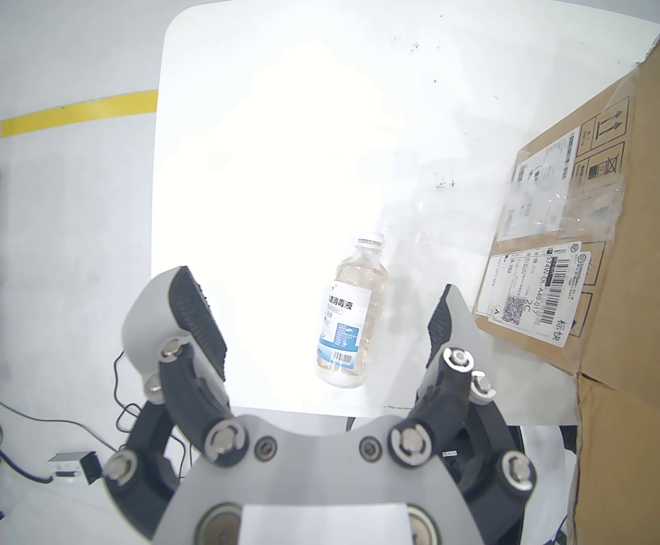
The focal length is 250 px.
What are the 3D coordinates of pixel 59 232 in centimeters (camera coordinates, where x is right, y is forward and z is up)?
(-118.2, 103.8, 19.4)

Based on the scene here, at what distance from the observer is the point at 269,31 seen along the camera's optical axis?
13.33 inches

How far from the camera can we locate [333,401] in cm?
34.2

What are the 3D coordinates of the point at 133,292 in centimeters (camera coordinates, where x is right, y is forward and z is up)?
(-78.5, 100.8, -7.1)

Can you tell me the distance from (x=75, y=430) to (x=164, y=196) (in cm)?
141.6

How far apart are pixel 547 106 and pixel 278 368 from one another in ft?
1.681

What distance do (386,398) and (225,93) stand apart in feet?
1.609

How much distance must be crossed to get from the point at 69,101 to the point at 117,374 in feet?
4.234

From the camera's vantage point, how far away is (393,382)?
1.091 feet

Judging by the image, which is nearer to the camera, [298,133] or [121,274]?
[298,133]

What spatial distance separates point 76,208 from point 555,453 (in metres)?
2.088

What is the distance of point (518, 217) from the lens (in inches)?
10.27

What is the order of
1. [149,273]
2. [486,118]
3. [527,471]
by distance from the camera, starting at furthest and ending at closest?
[149,273]
[486,118]
[527,471]

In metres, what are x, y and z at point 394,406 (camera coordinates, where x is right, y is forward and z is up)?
(0.102, 0.333, -0.180)

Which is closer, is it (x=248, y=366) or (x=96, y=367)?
(x=248, y=366)

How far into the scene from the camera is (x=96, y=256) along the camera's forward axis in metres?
1.022

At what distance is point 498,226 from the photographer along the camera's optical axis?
0.304m

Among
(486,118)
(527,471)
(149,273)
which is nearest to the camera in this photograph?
(527,471)

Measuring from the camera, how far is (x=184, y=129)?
13.92 inches

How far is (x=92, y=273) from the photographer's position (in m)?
1.024

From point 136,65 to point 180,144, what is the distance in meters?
1.162

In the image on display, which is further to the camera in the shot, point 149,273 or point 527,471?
point 149,273

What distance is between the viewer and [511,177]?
30.4cm
